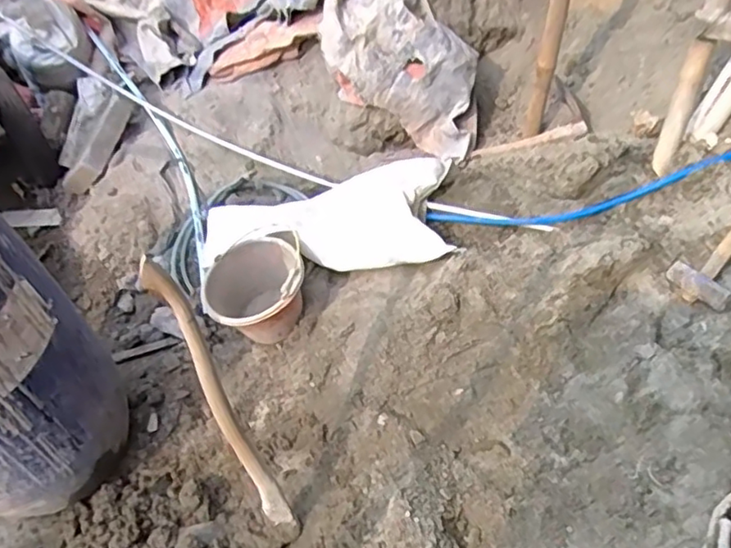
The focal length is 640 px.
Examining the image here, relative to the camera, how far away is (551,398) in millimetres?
1579

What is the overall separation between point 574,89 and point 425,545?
170.6 centimetres

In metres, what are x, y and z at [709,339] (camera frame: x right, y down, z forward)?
(0.834, 0.158, 1.559)

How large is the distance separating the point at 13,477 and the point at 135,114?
1.48 metres

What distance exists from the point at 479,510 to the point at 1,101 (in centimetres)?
216.6

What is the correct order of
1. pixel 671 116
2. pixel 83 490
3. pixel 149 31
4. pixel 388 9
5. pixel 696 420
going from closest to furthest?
pixel 696 420, pixel 83 490, pixel 671 116, pixel 388 9, pixel 149 31

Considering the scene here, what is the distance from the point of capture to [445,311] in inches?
68.80

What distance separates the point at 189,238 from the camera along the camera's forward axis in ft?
6.87

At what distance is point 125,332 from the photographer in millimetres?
2031

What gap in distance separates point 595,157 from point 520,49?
0.76 m

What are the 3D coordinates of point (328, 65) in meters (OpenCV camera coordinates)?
(-0.125, -0.701, 2.156)

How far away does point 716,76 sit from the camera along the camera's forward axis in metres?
1.97

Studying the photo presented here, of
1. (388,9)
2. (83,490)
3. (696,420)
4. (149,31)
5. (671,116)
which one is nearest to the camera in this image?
(696,420)

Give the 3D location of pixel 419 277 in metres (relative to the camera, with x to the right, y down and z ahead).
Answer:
(0.157, 0.010, 1.843)

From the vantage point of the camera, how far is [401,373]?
67.58 inches

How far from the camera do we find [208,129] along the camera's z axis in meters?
2.31

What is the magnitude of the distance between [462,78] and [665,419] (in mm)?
1303

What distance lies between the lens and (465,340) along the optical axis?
1737 mm

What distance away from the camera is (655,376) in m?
1.42

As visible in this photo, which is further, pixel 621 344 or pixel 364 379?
pixel 364 379

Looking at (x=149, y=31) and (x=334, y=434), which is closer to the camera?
(x=334, y=434)

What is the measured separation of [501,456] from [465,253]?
0.57 m
